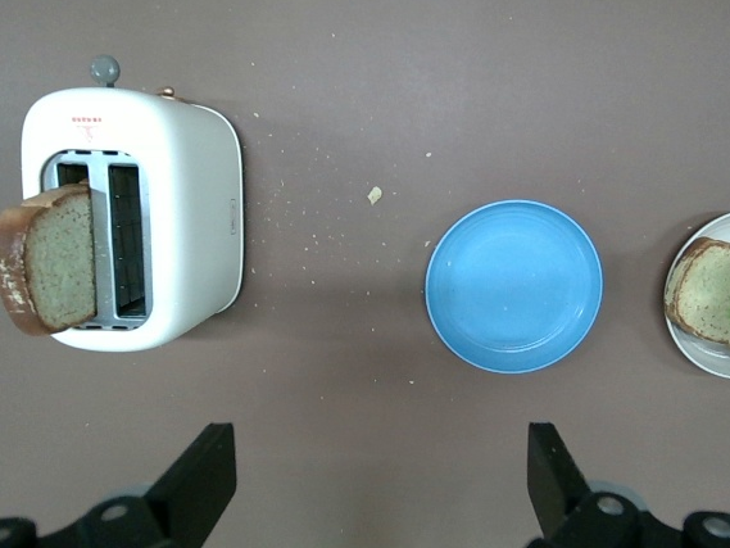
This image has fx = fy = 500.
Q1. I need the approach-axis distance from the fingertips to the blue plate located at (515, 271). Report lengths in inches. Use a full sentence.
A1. Looking down the gripper's axis, the fingertips are behind the blue plate located at (515, 271) by 16.0 inches.

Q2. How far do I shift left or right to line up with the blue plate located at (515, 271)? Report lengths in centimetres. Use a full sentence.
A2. The horizontal offset in the image from the tool tip to the blue plate located at (515, 271) is 12.4 centimetres right.

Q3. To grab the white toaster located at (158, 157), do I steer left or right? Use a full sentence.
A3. The white toaster located at (158, 157) is positioned to the gripper's left.

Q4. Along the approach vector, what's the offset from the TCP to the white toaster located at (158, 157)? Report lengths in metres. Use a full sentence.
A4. The axial distance from the jaws to the white toaster located at (158, 157) is 0.246 metres.

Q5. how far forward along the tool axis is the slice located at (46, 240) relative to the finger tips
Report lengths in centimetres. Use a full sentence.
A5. The remaining forward travel before the fingers are even with the slice located at (46, 240) is 19.9 centimetres.

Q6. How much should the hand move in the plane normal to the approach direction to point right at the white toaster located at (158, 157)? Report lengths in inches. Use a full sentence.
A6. To center the white toaster located at (158, 157) on the tool axis, the gripper moves 7.8 inches left and 4.4 inches up.

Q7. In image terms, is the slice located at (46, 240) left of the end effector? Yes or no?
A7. yes

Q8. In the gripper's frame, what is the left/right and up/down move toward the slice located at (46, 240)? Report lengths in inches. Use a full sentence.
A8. In the gripper frame, pointing the fingers straight at the slice located at (46, 240) calls for a shift of 10.2 inches left and 1.9 inches up.

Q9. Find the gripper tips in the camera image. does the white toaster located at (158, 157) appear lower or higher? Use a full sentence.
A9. The white toaster located at (158, 157) is higher in the camera image.

